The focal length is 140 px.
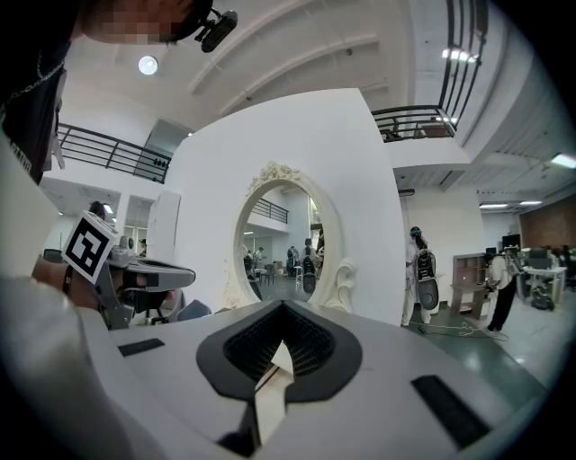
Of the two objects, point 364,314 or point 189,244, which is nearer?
point 364,314

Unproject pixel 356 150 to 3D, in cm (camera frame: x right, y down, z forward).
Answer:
(26.8, -30.8, 43.0)

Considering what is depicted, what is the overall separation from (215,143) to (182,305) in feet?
5.258

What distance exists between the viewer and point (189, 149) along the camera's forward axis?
5.467 ft

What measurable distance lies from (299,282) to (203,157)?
1480 mm

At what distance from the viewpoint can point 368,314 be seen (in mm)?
348

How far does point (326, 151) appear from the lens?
19.17 inches

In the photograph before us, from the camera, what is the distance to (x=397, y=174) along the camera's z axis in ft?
5.557

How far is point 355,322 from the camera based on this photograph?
6.8 centimetres

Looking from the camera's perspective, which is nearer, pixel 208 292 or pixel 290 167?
pixel 290 167

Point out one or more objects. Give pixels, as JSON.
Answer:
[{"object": "mirror", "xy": [288, 238]}]

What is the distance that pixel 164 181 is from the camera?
2642 millimetres

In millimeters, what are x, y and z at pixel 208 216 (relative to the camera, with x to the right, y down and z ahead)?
(-552, -117, 893)

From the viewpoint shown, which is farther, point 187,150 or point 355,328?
point 187,150

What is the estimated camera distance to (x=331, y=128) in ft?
1.603

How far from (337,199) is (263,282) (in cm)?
48.0

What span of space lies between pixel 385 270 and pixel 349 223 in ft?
0.613

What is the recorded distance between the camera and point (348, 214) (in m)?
0.422
